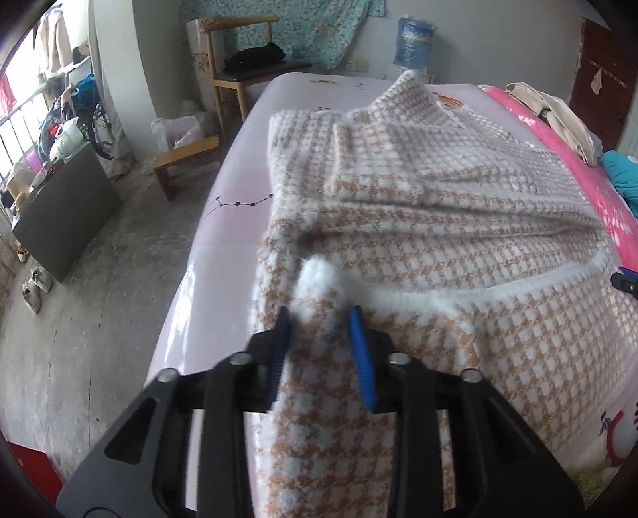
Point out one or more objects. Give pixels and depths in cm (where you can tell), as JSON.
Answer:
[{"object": "pale pink bed sheet", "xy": [231, 223], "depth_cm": 19.5}, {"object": "wooden chair", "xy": [239, 76], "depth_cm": 80.8}, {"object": "fluffy white-and-tan houndstooth sweater", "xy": [439, 223], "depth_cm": 16.2}, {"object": "dark cabinet", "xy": [68, 215]}, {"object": "blue water jug", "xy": [415, 44]}]

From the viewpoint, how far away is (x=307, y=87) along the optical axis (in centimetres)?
40.4

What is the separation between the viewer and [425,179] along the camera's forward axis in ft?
0.571

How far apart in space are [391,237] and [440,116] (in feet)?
0.887

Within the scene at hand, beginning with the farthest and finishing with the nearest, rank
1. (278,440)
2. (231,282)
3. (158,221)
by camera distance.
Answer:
(158,221), (231,282), (278,440)

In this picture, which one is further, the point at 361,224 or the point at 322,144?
the point at 322,144

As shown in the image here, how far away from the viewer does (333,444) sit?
98 millimetres

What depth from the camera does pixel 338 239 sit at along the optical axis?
157mm

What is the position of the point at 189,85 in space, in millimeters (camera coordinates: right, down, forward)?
(-843, -1084, 1121)

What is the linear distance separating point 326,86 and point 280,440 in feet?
1.785

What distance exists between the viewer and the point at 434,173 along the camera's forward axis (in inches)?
7.00

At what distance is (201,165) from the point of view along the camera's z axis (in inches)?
35.79

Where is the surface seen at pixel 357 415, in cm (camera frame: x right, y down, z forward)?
(1.9, 8.4, 10.6)

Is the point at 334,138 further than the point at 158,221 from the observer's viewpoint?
No

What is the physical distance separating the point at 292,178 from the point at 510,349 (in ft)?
0.670

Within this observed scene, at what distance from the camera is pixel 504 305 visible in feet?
0.441

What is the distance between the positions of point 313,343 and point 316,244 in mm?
63

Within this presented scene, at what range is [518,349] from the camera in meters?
0.117
